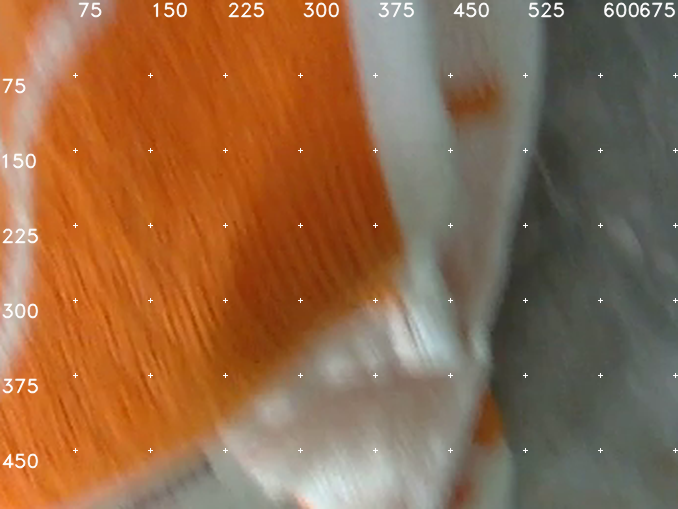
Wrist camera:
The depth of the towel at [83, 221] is 10.1 centimeters.
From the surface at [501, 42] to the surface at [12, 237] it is 7.1 centimeters.
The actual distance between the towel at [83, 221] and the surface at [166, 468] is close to 3.6 centimeters.
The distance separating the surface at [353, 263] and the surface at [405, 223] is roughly 0.8 centimeters.
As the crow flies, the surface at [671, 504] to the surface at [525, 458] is 2.3 centimeters.
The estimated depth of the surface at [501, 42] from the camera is 9.7 centimeters.
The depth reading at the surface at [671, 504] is 11.9 centimeters.
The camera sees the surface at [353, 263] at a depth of 9.8 centimeters.
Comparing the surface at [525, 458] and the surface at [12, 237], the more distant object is the surface at [525, 458].
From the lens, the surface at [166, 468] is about 10.7 centimeters away.
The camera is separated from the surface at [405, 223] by 9.6 centimeters.
